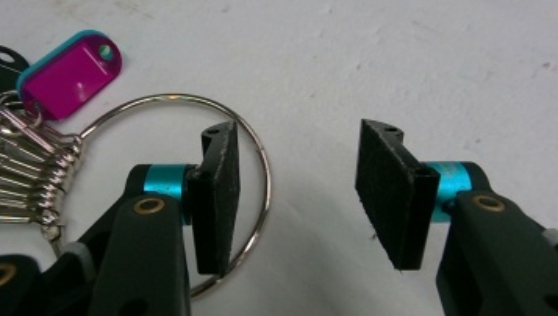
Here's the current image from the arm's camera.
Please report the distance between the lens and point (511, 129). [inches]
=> 5.5 inches
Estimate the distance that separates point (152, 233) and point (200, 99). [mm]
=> 95 millimetres
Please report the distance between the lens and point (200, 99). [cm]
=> 14.9 centimetres
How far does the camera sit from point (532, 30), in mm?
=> 170 millimetres
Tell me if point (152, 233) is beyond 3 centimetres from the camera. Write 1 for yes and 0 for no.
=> 1
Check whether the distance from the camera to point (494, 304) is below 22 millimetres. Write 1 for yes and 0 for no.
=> 0
